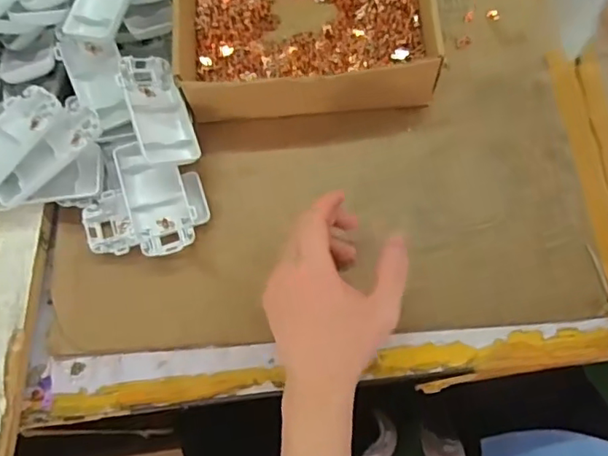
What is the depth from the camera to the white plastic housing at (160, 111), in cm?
45.1
